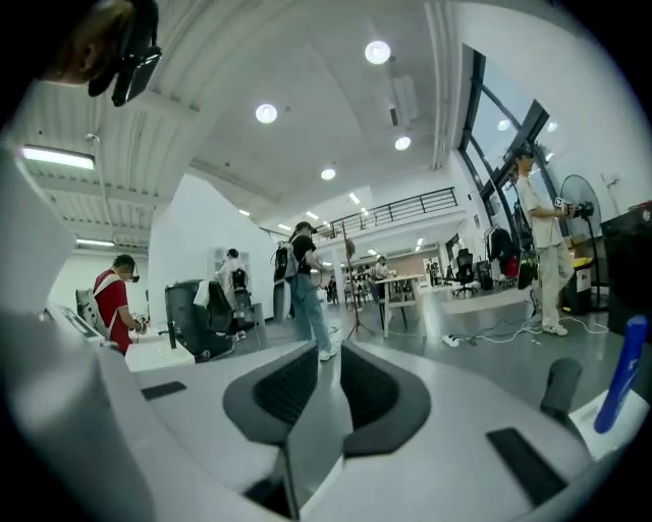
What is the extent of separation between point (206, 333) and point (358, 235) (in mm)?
5819

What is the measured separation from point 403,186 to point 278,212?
6.737 m

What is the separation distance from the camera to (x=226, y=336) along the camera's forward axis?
6.118 ft

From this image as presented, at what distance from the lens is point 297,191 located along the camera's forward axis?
7388mm

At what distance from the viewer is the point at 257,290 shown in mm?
3818

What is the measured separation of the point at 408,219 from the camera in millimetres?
5247

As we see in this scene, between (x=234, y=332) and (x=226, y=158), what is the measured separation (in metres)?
6.376

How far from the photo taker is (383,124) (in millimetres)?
3823

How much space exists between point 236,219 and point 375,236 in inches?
193.15

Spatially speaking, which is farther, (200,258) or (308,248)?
(200,258)

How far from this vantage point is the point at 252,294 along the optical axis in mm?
3647

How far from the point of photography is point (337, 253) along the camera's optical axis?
6.605 m

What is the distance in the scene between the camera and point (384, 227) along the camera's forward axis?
5.676 m

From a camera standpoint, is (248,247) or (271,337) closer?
(271,337)

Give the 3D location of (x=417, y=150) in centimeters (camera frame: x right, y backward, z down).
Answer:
(335.1, -461.1, -436.7)

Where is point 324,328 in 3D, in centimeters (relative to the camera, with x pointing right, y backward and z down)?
(-5.8, -160.4, 70.9)

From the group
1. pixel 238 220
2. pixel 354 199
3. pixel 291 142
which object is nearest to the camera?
pixel 238 220

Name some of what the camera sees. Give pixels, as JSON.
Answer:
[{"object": "blue cylinder", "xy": [621, 372]}]
